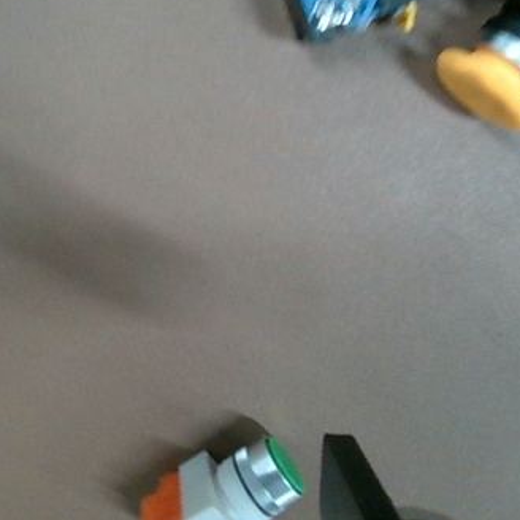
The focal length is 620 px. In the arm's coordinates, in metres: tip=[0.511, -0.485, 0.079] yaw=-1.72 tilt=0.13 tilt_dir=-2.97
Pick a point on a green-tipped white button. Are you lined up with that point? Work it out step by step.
Green-tipped white button: at (216, 501)
Going straight down, the gripper lands at: (146, 350)
Gap right in the image: about 0.025 m
Gap up in the image: about -0.052 m
Image right, in the arm's axes = (cos(yaw), sin(yaw)) = (cos(-1.72), sin(-1.72)) = (-0.149, -0.989)
Image up, in the arm's axes = (-sin(yaw), cos(yaw)) = (0.989, -0.149)
Move = gap right * image right + gap up * image up = 0.025 * (-0.149, -0.989) + (-0.052) * (0.989, -0.149) = (-0.055, -0.017) m
Goal = tip + move = (0.511, -0.485) + (-0.055, -0.017) = (0.456, -0.502) m
Length of the move = sqrt((-0.055)^2 + (-0.017)^2) = 0.058 m
Lined up (within 0.02 m)? 0.058 >= 0.02, so no
